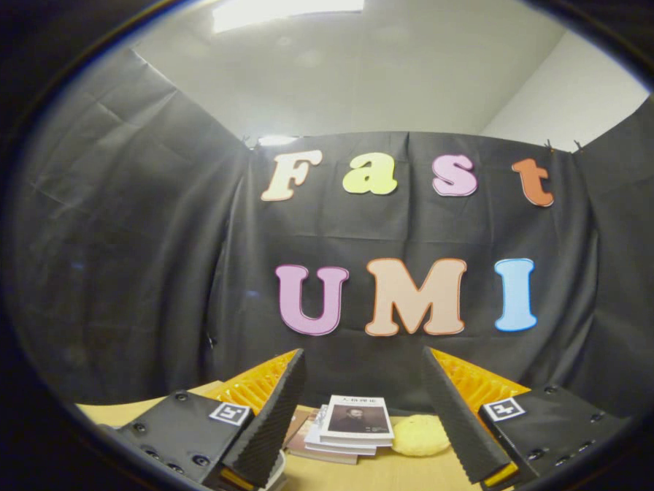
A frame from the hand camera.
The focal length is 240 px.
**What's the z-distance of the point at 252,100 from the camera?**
The camera is 84.5 inches from the point at 252,100.

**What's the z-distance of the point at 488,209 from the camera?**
The camera is 32.1 inches from the point at 488,209.

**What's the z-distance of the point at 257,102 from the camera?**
The camera is 86.0 inches from the point at 257,102.

